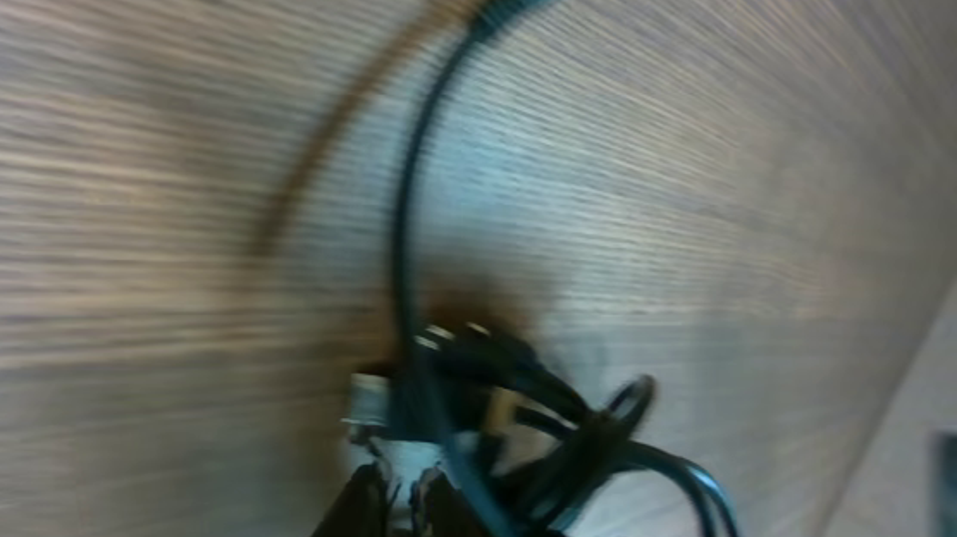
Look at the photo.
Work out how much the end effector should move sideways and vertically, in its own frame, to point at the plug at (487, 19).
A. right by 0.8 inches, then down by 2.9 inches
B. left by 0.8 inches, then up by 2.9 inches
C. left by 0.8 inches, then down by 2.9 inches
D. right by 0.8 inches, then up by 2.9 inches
D
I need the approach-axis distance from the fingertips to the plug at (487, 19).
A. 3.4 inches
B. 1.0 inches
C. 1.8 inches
A
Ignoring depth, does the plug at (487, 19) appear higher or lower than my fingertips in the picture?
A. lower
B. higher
B
